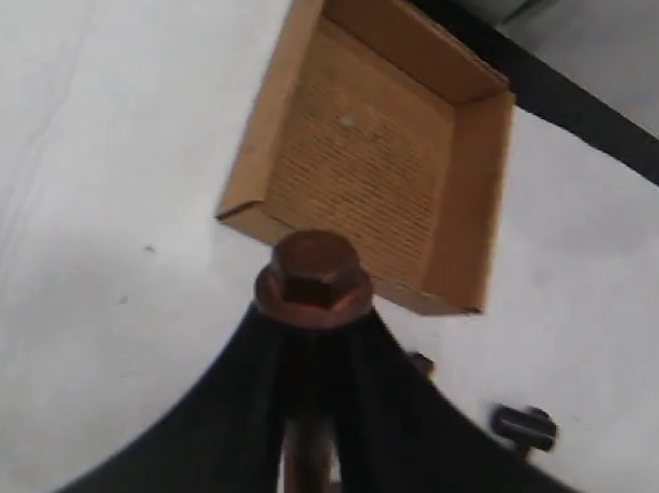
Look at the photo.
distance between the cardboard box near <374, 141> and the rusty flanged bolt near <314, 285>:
12 inches
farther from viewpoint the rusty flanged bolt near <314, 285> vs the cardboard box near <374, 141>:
The cardboard box
